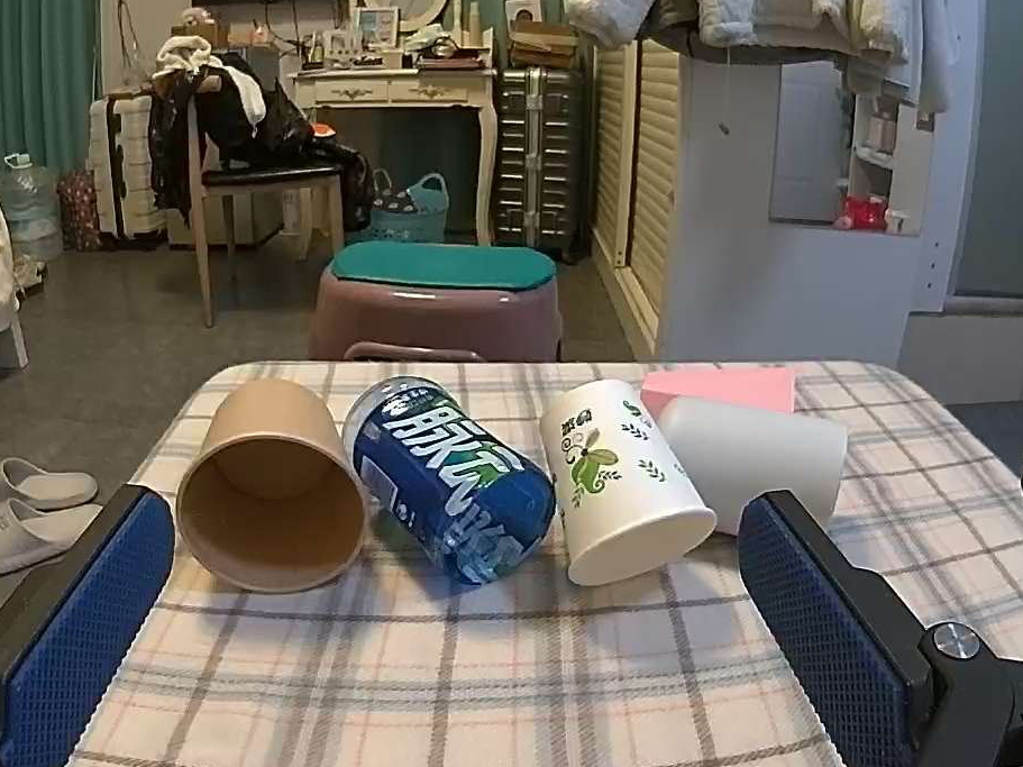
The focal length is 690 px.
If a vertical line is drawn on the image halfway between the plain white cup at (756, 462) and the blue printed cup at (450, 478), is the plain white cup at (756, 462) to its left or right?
right
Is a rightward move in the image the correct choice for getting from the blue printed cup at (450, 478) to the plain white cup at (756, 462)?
yes
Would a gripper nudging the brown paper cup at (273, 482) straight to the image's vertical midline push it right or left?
right
